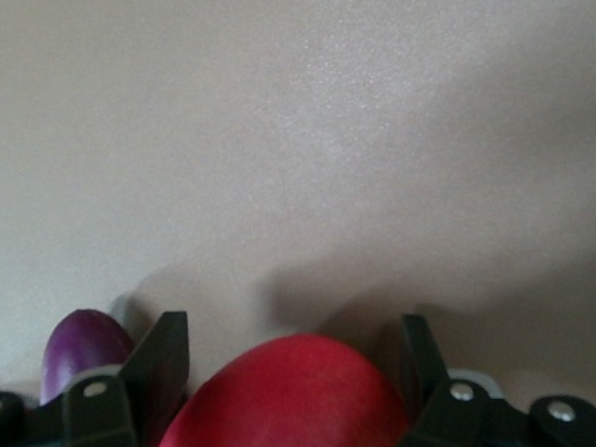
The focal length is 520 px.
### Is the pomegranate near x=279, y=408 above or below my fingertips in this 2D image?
Below

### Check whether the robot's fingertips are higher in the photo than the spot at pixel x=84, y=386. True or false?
True

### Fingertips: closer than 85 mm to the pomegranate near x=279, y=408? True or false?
True

